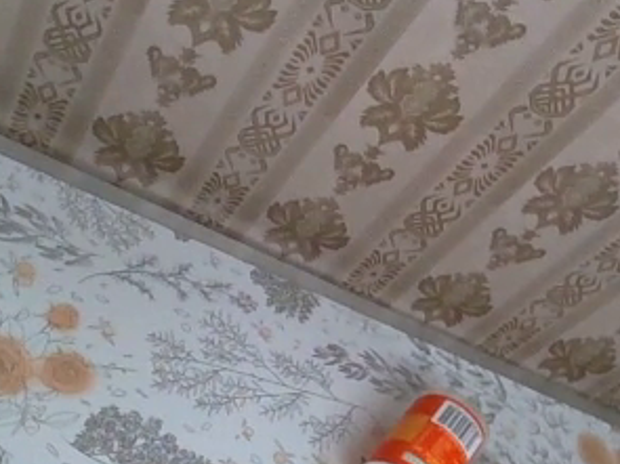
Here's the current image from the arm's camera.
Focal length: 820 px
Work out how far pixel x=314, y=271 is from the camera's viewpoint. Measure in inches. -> Around 26.5 in.
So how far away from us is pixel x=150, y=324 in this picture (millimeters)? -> Approximately 533 mm.
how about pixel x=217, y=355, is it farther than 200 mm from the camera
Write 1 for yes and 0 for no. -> 1
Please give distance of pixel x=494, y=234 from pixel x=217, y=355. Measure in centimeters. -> Somewhere around 23.3 cm.
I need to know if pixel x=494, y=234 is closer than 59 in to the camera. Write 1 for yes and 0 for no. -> 1
